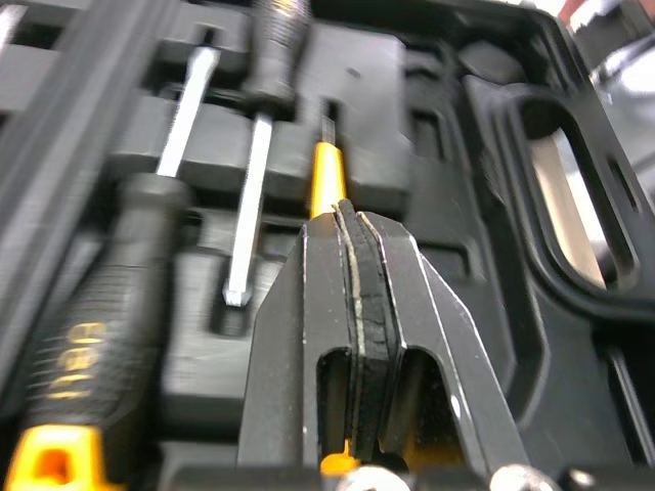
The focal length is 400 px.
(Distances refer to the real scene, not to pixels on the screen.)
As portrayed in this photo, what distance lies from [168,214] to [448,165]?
4.13 inches

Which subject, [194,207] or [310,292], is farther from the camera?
[194,207]

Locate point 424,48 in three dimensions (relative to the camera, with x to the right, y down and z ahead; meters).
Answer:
(0.051, -0.102, 0.209)

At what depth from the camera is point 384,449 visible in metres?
0.065

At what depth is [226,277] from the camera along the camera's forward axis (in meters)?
0.113

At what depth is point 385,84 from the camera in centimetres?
17.5

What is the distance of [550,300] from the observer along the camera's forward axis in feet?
0.402

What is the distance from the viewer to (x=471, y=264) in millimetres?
133

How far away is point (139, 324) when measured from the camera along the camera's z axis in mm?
96

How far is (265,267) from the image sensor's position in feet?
0.375

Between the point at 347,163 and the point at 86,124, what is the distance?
0.304 ft

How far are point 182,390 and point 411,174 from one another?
104mm

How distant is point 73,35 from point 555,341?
0.215 meters

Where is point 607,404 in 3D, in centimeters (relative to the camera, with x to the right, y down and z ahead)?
(7.7, 4.5, 10.8)

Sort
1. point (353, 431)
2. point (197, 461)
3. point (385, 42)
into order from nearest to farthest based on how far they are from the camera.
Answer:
1. point (353, 431)
2. point (197, 461)
3. point (385, 42)

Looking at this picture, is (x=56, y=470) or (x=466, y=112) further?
(x=466, y=112)

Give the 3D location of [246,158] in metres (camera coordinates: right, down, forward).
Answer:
(-0.028, -0.029, 0.137)

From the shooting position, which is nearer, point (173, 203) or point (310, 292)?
point (310, 292)

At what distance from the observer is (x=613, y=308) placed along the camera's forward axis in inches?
4.81

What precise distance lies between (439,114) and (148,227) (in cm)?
12.9

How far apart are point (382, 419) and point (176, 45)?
171 mm

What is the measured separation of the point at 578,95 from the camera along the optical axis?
0.186 m

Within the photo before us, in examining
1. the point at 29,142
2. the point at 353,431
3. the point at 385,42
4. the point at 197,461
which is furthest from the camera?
the point at 385,42
